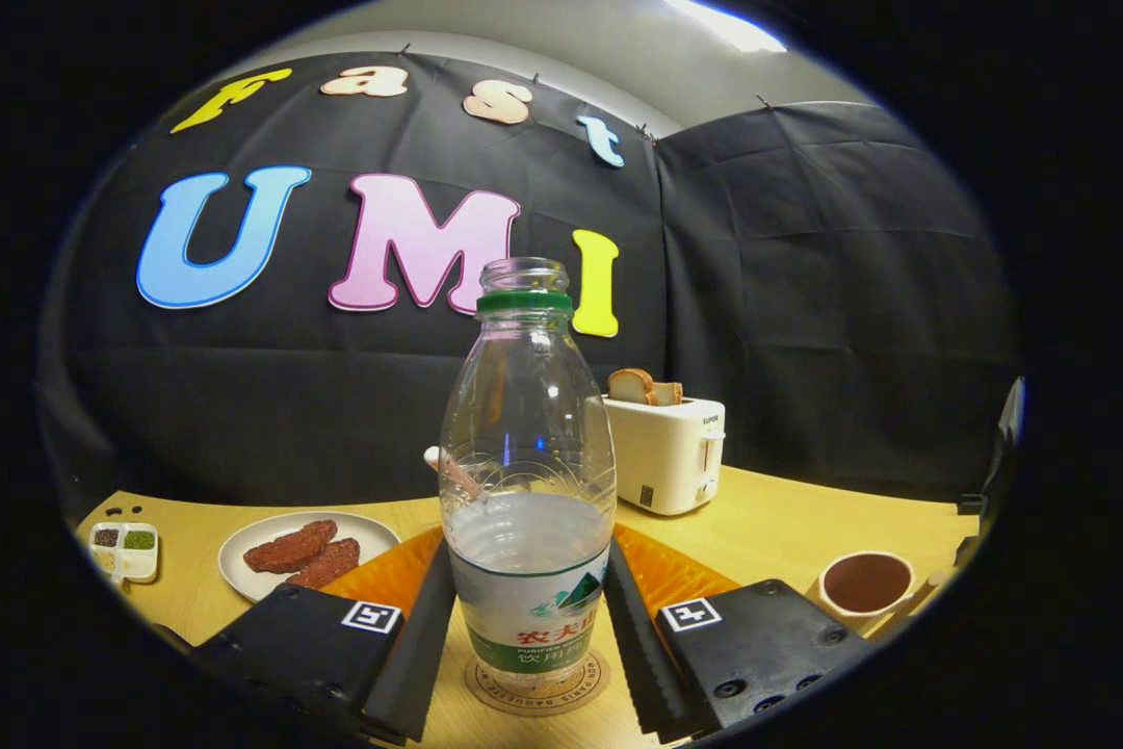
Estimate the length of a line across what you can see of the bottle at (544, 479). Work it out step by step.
Real size ≈ 5.8 cm
Edges: (439, 479), (616, 479)
Size in pixels = 616 − 439 = 177 px
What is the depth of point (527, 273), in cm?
10.3
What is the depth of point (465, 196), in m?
0.538
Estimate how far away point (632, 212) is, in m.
0.864
